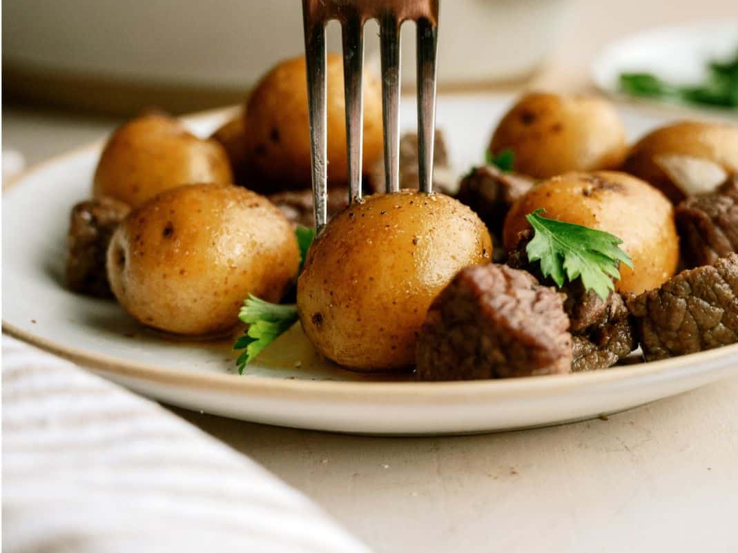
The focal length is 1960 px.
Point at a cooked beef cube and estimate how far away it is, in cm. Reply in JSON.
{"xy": [494, 328], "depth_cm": 34.0}
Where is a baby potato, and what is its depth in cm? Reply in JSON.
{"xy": [384, 275], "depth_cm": 36.3}
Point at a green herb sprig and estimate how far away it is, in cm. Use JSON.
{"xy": [575, 254], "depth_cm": 36.9}
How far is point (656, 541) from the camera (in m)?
0.333
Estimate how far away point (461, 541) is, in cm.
33.3
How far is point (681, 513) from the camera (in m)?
0.342
